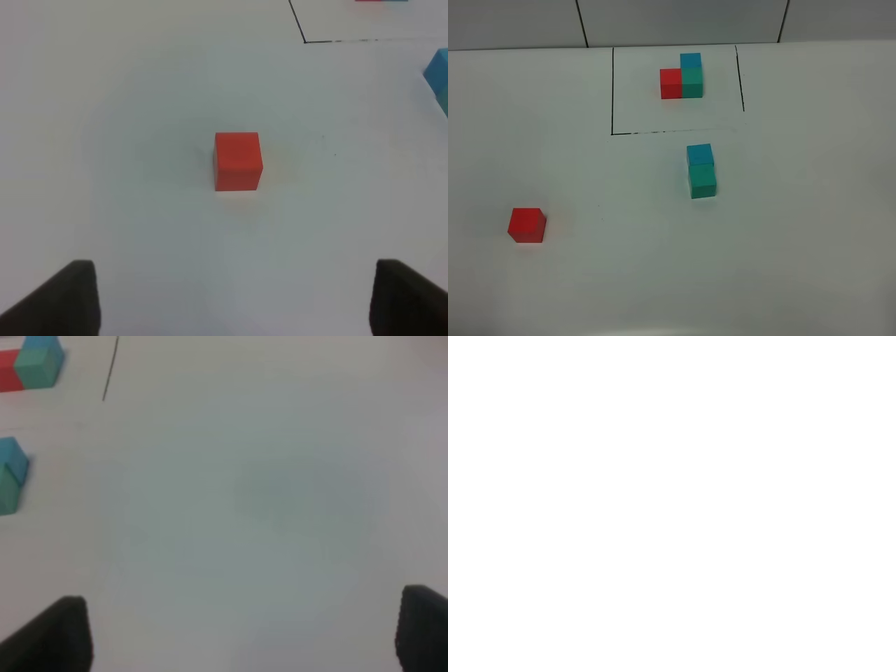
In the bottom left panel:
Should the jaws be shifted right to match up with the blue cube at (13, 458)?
No.

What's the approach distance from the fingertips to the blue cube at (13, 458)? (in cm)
35.3

